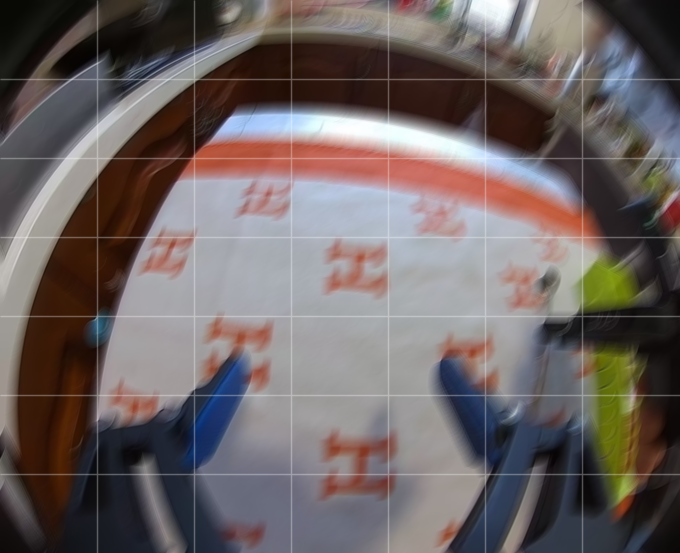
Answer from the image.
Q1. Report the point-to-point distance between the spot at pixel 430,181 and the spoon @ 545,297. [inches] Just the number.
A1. 7.3

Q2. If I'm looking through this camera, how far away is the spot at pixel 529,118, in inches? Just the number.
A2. 24.7

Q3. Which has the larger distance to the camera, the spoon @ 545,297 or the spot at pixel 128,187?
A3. spot at pixel 128,187

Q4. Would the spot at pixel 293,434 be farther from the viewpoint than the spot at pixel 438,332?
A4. no

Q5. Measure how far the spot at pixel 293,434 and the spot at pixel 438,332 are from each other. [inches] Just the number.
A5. 5.0

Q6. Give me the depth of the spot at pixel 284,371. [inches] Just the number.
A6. 6.6

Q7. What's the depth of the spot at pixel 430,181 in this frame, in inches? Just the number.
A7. 10.8

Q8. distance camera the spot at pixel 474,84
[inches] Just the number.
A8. 22.9

